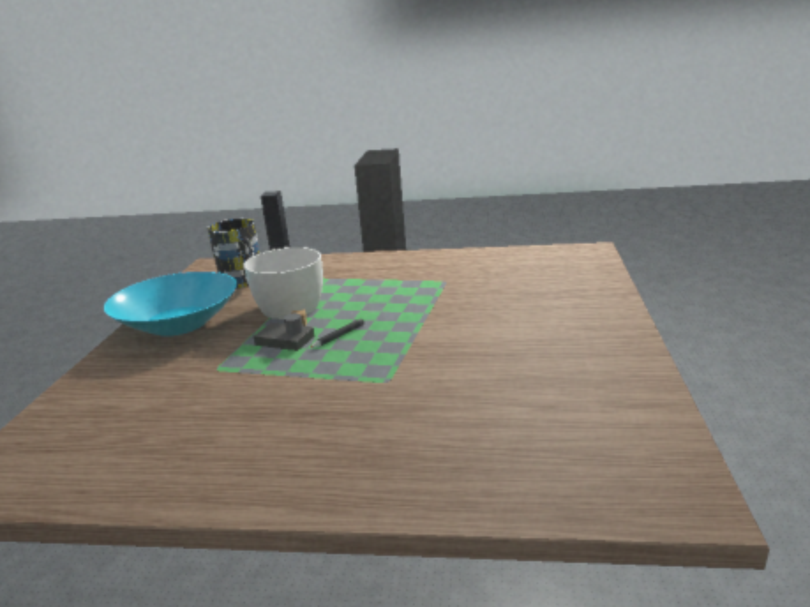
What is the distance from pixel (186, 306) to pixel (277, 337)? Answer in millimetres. Approximately 276 mm
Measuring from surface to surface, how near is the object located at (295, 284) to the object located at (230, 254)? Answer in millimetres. Approximately 64 mm
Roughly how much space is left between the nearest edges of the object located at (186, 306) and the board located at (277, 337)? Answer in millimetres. Approximately 87 mm
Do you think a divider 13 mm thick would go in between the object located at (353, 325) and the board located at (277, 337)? Yep
